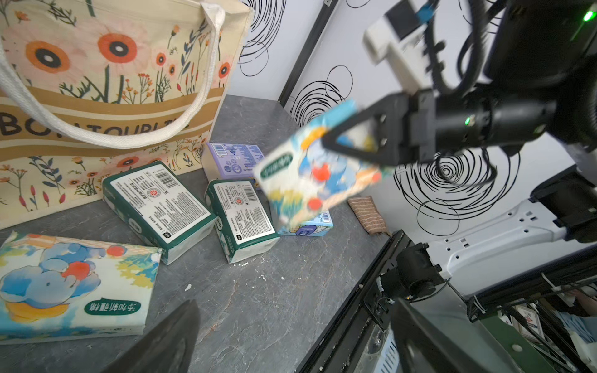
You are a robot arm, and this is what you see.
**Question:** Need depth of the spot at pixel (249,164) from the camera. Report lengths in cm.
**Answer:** 47 cm

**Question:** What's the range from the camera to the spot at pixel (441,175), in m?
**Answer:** 0.67 m

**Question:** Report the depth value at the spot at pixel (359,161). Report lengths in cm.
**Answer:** 23 cm

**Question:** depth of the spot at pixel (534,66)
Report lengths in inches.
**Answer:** 7 in

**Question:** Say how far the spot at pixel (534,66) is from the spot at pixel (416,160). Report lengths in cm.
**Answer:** 10 cm

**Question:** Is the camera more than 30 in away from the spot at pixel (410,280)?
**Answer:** no

